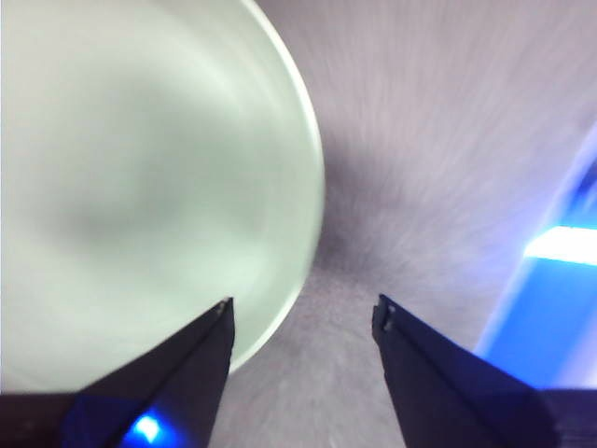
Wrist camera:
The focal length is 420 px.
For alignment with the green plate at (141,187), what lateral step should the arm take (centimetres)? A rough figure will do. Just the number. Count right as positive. -8
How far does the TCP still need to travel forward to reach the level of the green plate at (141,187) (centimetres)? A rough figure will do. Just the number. 8
